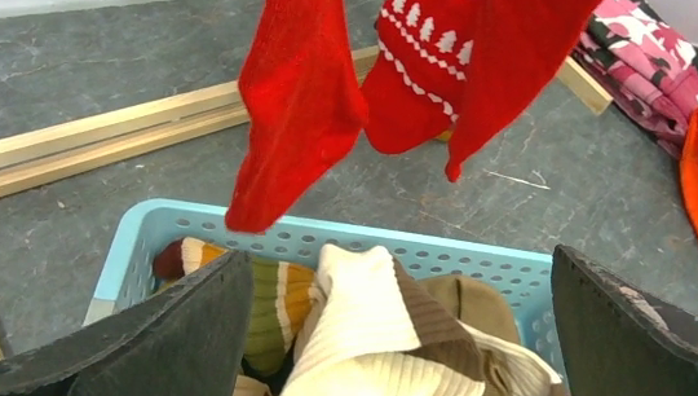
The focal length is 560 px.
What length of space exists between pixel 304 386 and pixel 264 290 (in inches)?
3.60

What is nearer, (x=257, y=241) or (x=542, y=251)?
(x=257, y=241)

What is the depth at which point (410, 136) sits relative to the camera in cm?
37.0

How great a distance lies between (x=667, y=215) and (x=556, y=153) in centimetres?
13.0

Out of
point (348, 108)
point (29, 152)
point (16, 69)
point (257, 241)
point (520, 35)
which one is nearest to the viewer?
point (348, 108)

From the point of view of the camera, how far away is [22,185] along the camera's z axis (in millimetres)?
402

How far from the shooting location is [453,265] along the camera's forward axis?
37.1cm

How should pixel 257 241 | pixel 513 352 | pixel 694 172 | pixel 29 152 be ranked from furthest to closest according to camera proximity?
pixel 694 172 > pixel 29 152 > pixel 257 241 > pixel 513 352

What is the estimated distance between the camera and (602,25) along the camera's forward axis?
63.2 cm

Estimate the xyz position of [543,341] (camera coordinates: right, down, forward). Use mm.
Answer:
(140, 103, 389)

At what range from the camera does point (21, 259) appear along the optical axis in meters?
0.382

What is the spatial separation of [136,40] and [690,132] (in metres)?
0.561

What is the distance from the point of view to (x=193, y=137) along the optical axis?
0.463m

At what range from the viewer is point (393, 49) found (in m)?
0.343

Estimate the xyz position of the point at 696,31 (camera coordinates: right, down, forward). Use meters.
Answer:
(0.480, -0.230, 0.720)

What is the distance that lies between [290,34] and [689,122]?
566 mm

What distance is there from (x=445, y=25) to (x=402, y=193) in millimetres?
205

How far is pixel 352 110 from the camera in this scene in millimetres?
217

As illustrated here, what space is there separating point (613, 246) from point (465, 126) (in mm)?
293

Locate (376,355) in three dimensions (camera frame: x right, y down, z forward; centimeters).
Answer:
(1.6, 8.7, 30.9)

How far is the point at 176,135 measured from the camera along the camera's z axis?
0.449 meters

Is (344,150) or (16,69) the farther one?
(16,69)

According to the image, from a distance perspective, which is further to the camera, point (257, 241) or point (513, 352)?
point (257, 241)
